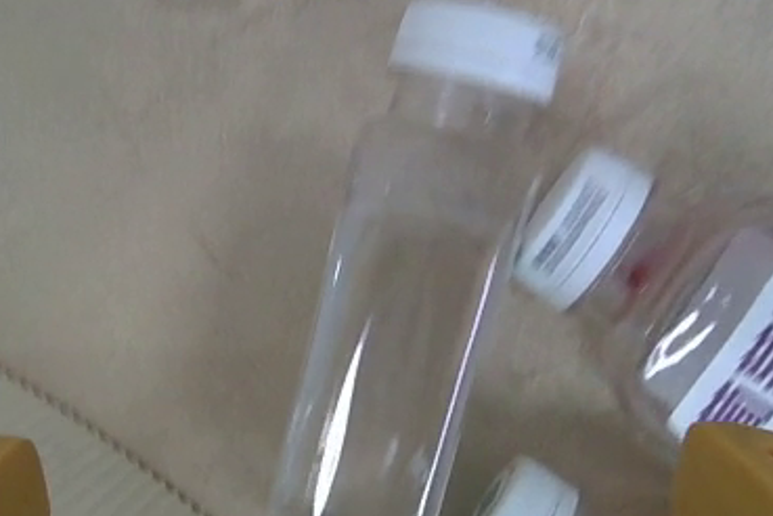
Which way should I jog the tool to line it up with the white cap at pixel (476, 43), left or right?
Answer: Easy: right.
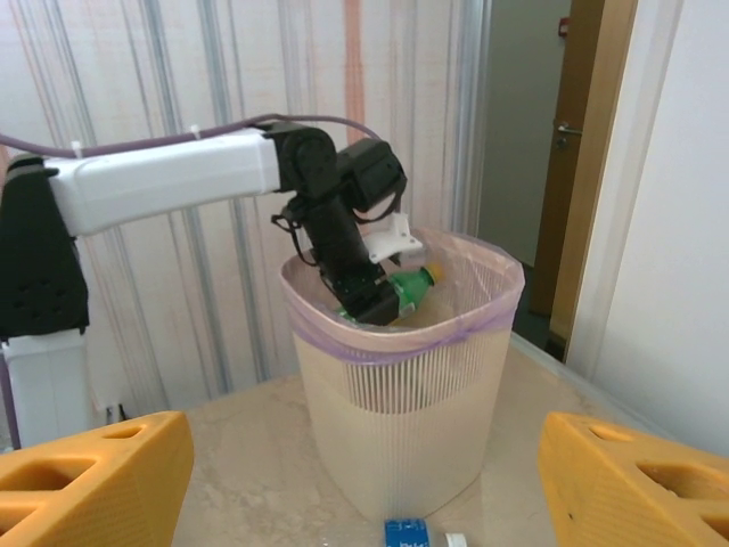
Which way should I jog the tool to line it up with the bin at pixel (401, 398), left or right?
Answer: Easy: right.
